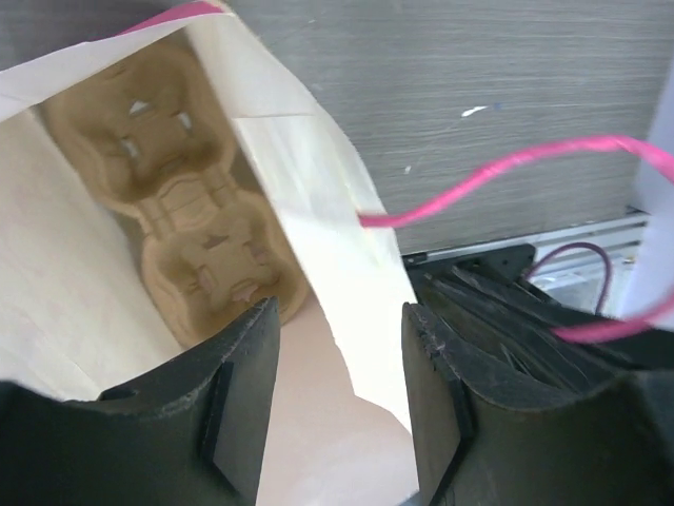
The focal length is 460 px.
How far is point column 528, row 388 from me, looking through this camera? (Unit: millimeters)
76
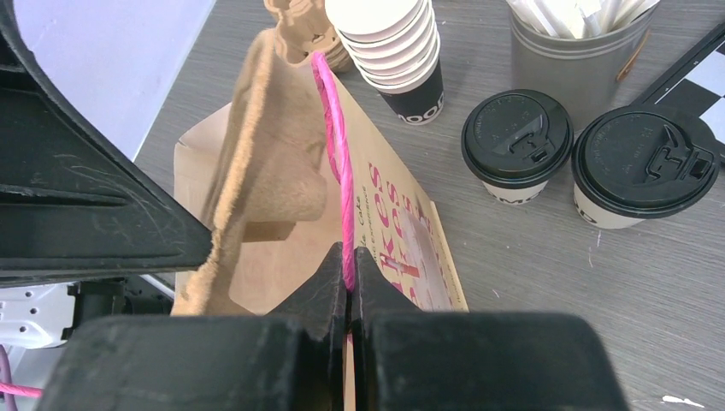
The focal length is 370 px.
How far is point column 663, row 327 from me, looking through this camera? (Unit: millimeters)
329
